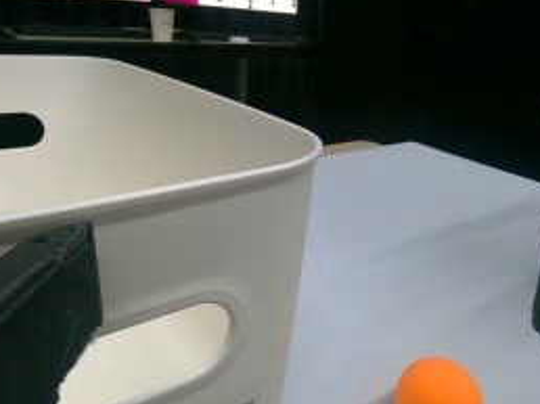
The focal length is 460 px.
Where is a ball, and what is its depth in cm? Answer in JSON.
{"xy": [440, 400], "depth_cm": 20.6}
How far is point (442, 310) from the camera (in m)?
0.328
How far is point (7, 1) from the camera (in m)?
1.293
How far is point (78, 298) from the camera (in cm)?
7.9
